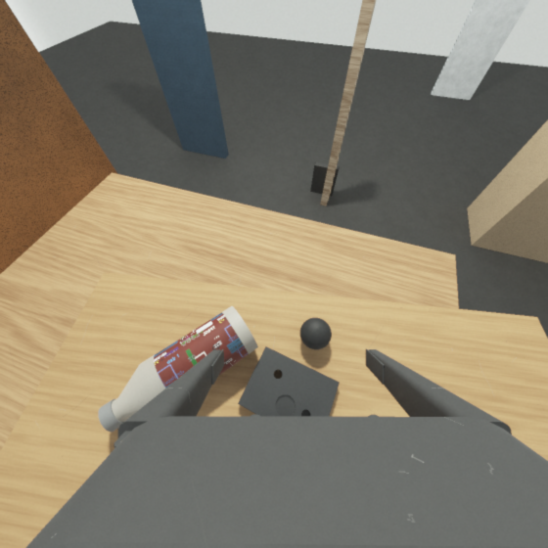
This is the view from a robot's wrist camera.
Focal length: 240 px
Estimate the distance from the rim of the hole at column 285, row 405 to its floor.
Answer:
0.3 centimeters.
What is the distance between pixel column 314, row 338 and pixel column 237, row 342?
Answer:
9.8 centimeters.
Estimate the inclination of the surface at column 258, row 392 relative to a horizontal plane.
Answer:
0°.
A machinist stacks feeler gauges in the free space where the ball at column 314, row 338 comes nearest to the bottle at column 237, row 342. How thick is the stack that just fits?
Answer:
5.9 centimeters.
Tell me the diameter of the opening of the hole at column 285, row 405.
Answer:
2.4 centimeters.
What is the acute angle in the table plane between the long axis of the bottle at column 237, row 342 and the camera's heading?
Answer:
55°.
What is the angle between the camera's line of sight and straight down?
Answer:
31°.
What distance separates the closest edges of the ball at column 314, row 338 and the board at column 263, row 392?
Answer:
2.2 centimeters.
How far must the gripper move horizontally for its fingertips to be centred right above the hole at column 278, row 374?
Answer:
1.7 centimeters.
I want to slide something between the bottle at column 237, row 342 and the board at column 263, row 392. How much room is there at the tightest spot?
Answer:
1.0 centimeters.
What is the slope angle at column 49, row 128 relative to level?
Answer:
90°.
